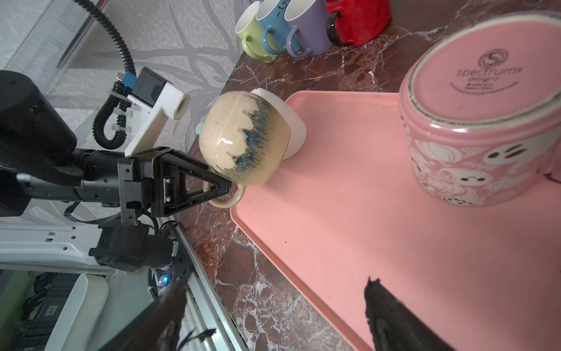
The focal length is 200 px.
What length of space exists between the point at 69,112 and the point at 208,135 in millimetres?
592

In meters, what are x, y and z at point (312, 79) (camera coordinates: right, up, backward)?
(0.078, 0.182, -0.396)

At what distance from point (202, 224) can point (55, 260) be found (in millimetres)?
240

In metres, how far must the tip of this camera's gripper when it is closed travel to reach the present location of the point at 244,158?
0.13

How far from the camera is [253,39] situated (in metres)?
0.47

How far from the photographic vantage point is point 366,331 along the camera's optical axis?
19.8 centimetres

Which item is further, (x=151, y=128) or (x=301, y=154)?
(x=301, y=154)

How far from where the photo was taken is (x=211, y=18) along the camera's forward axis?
0.66 m

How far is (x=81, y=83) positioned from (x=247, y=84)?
1.444ft

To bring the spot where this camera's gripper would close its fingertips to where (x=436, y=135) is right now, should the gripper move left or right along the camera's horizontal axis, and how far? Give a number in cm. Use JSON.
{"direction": "right", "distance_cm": 10.2}

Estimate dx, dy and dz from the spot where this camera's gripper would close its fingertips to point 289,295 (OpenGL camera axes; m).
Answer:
(0.021, -0.098, -0.169)

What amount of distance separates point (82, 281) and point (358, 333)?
855 mm

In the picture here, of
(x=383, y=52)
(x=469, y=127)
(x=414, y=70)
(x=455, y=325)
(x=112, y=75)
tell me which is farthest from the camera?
(x=112, y=75)

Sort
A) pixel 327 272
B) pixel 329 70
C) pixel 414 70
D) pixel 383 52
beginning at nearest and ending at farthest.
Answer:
pixel 414 70
pixel 327 272
pixel 383 52
pixel 329 70

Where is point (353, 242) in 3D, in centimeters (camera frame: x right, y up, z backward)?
(9.5, -7.3, -23.7)

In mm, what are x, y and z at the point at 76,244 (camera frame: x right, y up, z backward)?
(-345, -110, -343)

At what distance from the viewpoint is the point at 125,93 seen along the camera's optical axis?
0.682 feet

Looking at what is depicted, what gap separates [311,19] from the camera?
0.35 m

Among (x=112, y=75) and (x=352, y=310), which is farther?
(x=112, y=75)

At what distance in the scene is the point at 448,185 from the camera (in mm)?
164

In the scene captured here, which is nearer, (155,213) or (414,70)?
(414,70)

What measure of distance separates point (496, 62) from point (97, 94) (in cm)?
77.6

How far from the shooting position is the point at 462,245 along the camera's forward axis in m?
0.18

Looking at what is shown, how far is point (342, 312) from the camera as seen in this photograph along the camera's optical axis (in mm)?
218

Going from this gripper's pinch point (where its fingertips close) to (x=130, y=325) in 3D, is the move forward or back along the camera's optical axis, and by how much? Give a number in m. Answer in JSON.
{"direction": "back", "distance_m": 0.027}

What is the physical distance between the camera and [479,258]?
16.9cm

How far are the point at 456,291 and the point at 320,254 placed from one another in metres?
0.13
